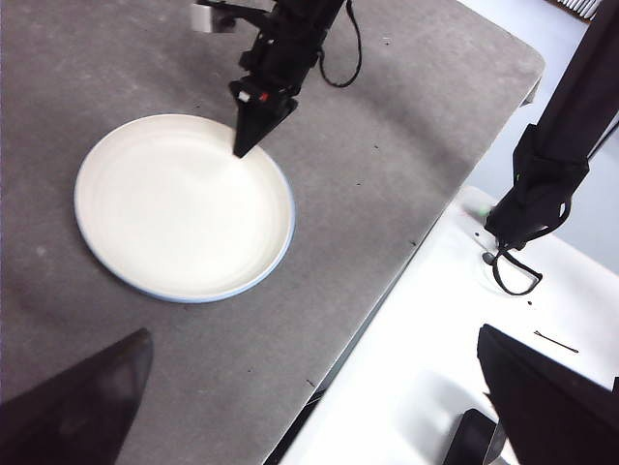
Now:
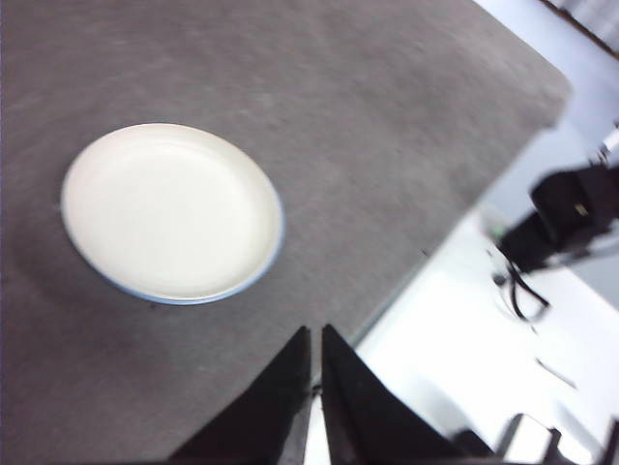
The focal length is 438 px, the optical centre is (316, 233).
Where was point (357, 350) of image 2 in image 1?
[356, 348]
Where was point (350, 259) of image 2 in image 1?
[339, 259]
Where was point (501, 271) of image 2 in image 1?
[490, 250]
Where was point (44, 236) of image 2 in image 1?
[35, 278]
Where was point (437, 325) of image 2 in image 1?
[433, 313]
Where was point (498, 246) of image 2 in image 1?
[484, 225]
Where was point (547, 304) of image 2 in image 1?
[541, 276]
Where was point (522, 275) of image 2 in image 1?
[511, 251]
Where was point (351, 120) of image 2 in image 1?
[325, 123]
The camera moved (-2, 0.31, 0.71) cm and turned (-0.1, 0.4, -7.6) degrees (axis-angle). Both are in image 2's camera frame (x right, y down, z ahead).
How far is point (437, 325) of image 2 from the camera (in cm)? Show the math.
In image 1: (433, 313)
Lens distortion: small
Without the rotation = (433, 313) rotated by (0.1, -0.4, 7.6) degrees = (418, 327)
Disparity in x = 418 − 437 = -19 px
Pixels from centre = 418 − 316 = 102 px
Depth = (focal length × move right − pixels from centre × move ahead) / disparity = (438 × (-2) − 102 × 0.71) / (-19) = (-876 − 72.42) / (-19) = -948.42 / (-19) = 49.9 cm
